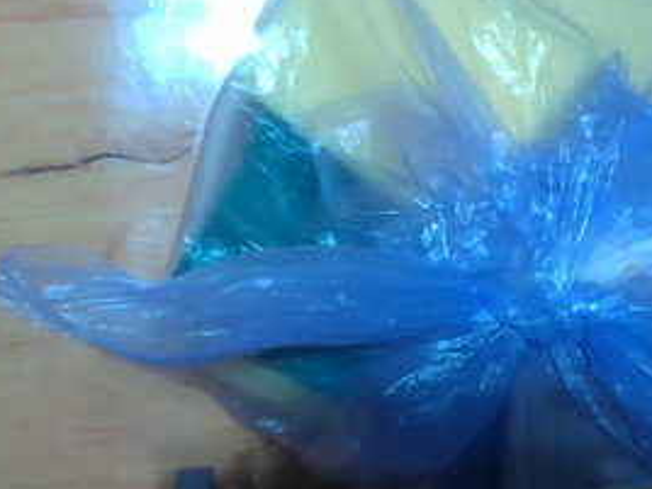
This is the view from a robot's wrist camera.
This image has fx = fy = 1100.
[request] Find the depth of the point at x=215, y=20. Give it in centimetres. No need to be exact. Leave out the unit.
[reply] 42
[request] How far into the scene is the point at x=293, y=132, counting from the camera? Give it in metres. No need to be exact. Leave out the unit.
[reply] 0.35
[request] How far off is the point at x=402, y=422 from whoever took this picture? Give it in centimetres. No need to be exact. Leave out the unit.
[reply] 32
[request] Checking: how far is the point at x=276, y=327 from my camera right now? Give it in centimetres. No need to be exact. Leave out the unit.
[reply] 28
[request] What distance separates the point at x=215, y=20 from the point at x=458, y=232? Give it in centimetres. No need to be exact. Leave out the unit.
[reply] 15
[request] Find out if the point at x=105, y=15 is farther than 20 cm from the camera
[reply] Yes.
